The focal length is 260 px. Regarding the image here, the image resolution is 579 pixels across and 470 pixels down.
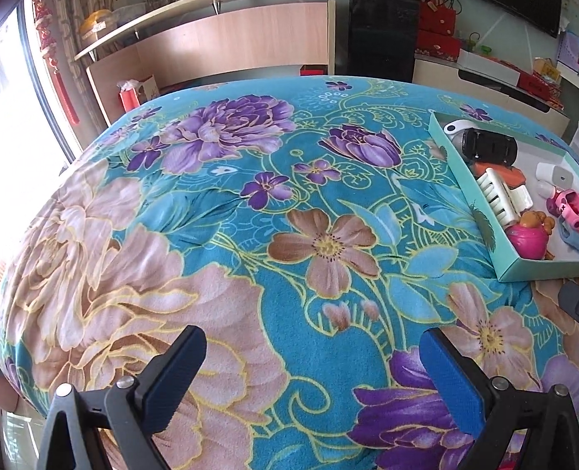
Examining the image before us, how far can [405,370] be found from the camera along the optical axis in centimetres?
11.4

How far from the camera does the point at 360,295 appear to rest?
147mm

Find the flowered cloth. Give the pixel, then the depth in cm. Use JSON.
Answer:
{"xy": [223, 230], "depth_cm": 19.1}

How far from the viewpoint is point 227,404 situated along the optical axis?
11.4 cm

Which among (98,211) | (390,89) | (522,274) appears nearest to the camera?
(522,274)

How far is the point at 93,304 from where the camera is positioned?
0.160m

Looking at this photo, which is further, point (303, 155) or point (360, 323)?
point (303, 155)

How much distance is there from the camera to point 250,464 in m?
0.091

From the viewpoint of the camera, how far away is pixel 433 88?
1.221ft

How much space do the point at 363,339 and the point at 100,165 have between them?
15.00 inches

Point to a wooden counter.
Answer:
[231, 38]

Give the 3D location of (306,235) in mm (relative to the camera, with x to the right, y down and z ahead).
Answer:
(12, 0, 182)

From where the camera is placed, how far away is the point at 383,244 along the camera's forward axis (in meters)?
0.170

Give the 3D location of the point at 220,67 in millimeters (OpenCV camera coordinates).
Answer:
(-425, -999, 1246)

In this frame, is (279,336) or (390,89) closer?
(279,336)

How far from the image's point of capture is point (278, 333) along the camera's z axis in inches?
5.42

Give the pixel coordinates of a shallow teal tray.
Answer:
(556, 269)

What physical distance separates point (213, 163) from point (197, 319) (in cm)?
16.9

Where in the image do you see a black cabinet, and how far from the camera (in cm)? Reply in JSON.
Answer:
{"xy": [381, 38], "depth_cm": 89.3}

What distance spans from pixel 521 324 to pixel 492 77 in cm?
158.1

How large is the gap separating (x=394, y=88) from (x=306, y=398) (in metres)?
0.449
